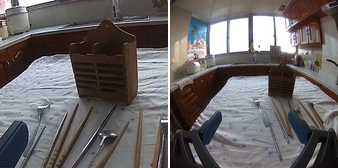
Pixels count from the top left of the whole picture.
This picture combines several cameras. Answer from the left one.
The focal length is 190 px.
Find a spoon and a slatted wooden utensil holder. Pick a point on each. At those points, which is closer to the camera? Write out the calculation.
Spoon: pixel (107, 134), depth ≈ 32.6 cm
Slatted wooden utensil holder: pixel (104, 68), depth ≈ 42.4 cm
Compare the depths: 32.6 < 42.4
Closer to the camera: spoon
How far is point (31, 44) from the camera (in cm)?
167.8
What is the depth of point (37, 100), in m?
0.492
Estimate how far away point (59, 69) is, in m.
0.719
